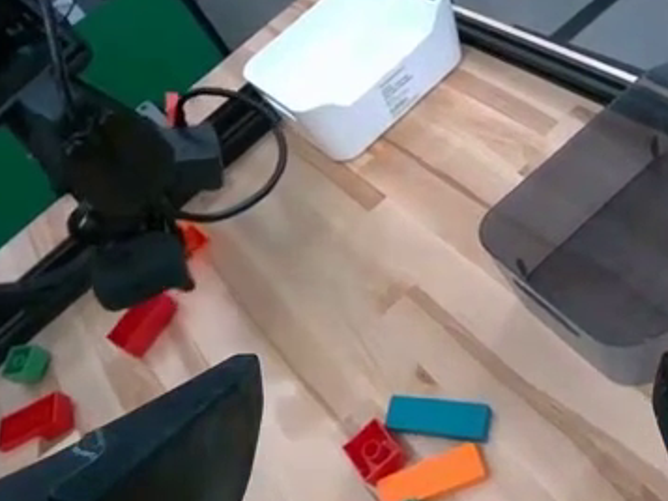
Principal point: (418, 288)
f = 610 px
The orange bar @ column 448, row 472's position minus the fingertip position, in camera axes x right, y down, z forward, units of cm: what is it?
(1.1, 10.4, 28.9)
